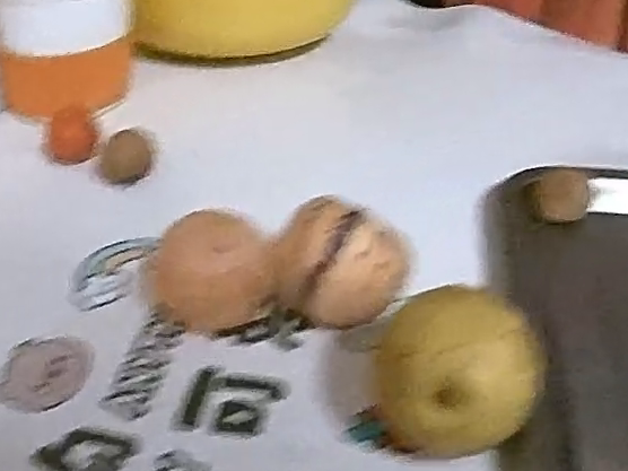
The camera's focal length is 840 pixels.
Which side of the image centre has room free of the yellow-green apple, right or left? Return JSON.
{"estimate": "left"}
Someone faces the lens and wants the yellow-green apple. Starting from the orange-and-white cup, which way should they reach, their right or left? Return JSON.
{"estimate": "left"}
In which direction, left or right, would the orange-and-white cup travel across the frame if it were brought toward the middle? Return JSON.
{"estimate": "right"}
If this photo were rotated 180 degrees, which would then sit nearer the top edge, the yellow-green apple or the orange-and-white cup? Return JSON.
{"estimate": "the yellow-green apple"}
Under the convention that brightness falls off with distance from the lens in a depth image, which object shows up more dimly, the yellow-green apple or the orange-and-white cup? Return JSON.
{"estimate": "the orange-and-white cup"}
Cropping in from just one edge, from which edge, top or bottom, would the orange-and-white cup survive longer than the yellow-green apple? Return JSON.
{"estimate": "bottom"}
